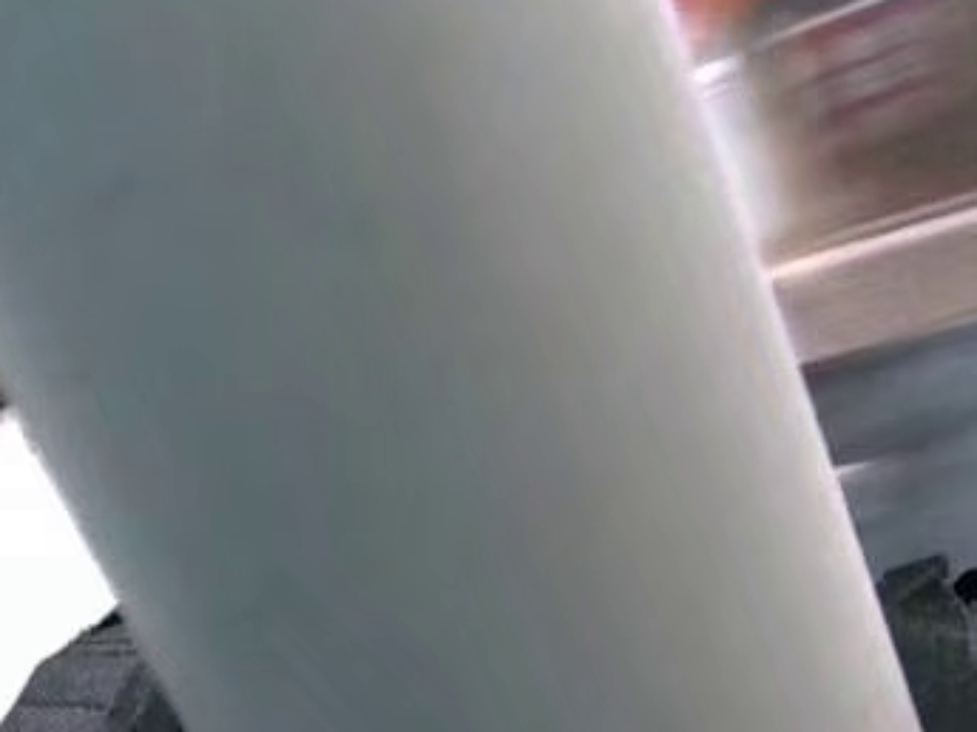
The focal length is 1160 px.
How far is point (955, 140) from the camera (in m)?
0.908
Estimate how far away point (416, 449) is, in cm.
5.5
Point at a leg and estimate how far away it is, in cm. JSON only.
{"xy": [401, 401], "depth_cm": 5.5}
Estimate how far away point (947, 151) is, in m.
0.911
